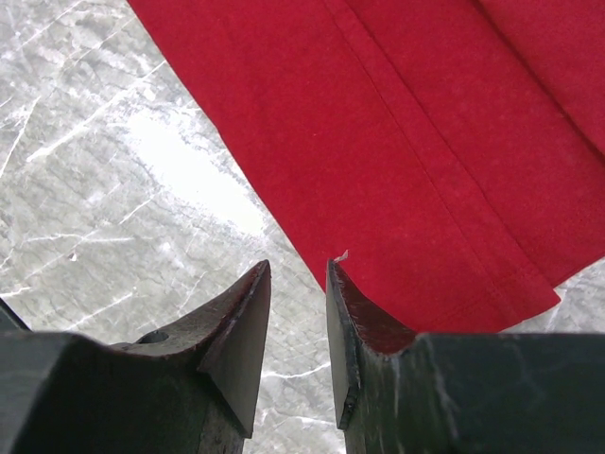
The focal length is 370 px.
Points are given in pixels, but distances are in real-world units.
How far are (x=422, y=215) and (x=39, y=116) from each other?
0.286 metres

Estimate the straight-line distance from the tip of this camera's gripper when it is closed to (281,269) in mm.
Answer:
94

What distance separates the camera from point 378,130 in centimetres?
22.0

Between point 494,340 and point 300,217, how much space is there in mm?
202

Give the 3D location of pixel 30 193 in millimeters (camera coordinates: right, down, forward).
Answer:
(-214, -24, 282)

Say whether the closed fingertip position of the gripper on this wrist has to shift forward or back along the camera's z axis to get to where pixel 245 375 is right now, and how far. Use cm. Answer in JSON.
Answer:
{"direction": "back", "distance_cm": 5.5}

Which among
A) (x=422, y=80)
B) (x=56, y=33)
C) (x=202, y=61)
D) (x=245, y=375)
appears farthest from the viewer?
(x=56, y=33)

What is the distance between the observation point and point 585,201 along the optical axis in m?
0.198

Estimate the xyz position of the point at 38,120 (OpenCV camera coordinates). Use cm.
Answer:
(-20.5, -7.9, 27.7)

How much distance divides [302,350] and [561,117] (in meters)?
0.202

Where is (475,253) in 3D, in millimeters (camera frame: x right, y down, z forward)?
(95, 17, 212)

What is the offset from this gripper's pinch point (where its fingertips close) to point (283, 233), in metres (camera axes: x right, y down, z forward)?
(-0.012, -0.013, 0.091)

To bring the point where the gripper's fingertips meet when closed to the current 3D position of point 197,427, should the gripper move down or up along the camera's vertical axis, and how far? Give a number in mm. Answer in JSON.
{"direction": "down", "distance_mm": 17}

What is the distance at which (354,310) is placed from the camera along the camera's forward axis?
0.309ft

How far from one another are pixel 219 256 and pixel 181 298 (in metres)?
0.042

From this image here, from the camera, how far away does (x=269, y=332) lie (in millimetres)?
245

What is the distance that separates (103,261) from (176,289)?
2.45 inches

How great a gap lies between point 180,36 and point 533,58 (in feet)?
0.697

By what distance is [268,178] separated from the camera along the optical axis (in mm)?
236

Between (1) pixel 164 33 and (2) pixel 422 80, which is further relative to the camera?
(1) pixel 164 33

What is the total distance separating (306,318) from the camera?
23.9 centimetres

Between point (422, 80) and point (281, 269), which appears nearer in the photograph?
point (422, 80)

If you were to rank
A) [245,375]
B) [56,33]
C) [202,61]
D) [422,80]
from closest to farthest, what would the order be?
[245,375]
[422,80]
[202,61]
[56,33]

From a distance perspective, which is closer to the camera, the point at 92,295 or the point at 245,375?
the point at 245,375

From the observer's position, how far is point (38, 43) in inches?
10.76

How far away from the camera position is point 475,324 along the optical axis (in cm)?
21.4

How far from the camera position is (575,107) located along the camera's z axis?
0.192 meters
